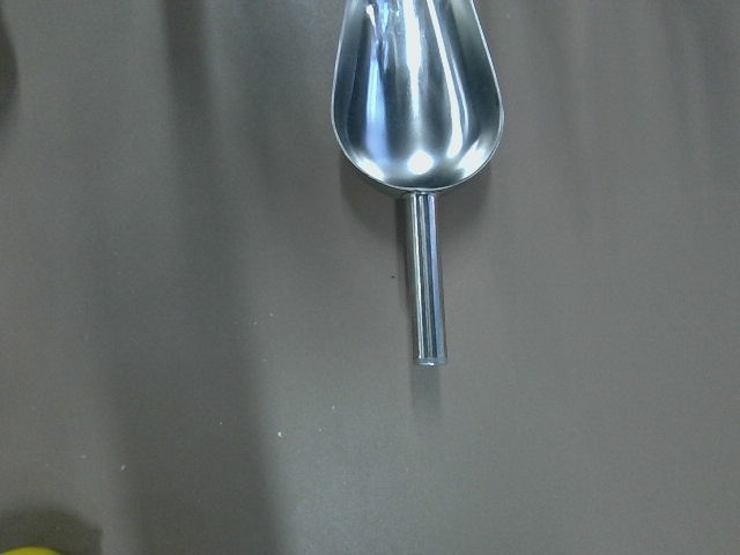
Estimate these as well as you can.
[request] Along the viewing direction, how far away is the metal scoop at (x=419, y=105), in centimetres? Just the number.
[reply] 31.7
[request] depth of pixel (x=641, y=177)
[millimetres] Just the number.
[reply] 350
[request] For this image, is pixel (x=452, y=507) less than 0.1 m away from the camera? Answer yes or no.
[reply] No
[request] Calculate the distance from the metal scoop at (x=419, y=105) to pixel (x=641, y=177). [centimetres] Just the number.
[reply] 15.6
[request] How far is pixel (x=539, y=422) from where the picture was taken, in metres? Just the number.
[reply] 0.345
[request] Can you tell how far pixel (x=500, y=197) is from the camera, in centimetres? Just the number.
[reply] 34.4
